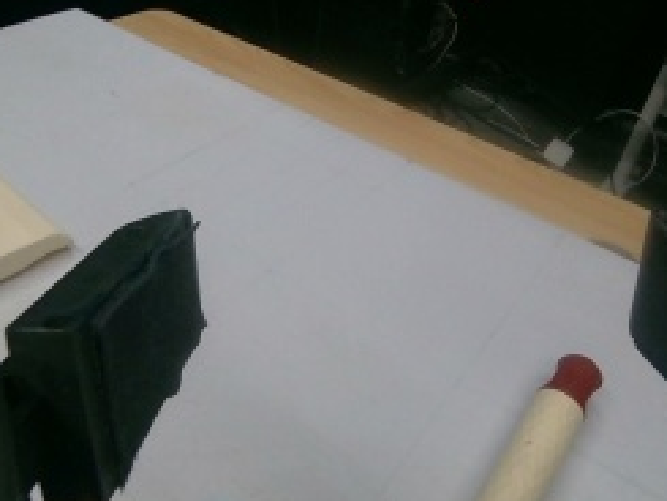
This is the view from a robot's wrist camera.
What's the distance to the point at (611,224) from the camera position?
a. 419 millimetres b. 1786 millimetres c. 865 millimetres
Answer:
a. 419 millimetres
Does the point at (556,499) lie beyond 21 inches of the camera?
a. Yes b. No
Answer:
b. No
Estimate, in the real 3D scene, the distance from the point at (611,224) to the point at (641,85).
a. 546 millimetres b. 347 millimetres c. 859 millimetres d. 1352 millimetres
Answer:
d. 1352 millimetres
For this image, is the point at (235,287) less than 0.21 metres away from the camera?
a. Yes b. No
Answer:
b. No
